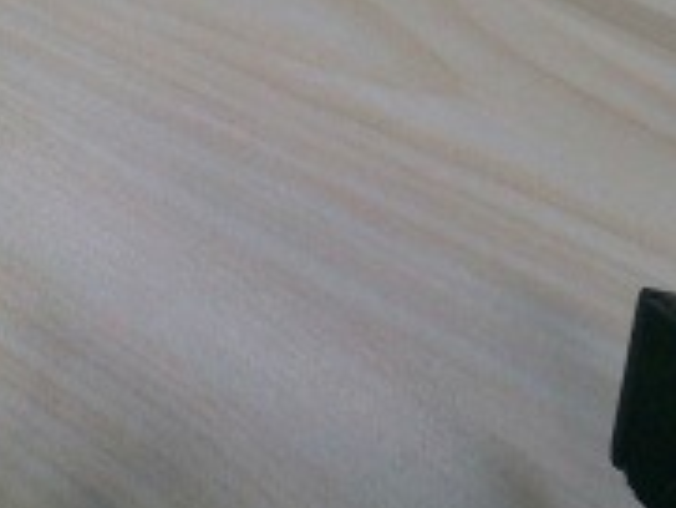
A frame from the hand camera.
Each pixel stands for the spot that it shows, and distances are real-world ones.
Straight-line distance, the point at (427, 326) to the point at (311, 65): 0.057 m.
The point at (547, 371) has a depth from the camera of 0.128 m.
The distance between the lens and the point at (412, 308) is 0.131 m.
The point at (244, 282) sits 0.130 m from the camera.
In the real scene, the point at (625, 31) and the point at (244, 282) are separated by 0.093 m, point to point.
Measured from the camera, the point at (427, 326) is 0.130 m away.
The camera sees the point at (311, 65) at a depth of 0.155 m.
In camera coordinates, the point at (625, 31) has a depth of 0.168 m.
